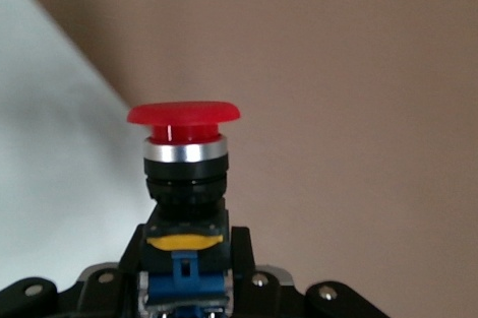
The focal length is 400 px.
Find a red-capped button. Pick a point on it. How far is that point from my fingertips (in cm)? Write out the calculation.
Where the fingertips would meet: at (195, 250), depth ≈ 16.4 cm
Red-capped button: at (181, 123), depth ≈ 13.1 cm
Ahead = object depth - fingertip depth = 13.1 - 16.4 = -3.3 cm
Right of the fingertips ≈ -0.2 cm
Down from the fingertips ≈ -5.4 cm
Total distance = √(ahead² + right² + down²) = √((-3.3)² + (-0.2)² + (-5.4)²) = 6.3 cm
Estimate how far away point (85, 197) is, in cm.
25.0
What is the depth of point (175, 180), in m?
0.130
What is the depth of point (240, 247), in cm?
13.8
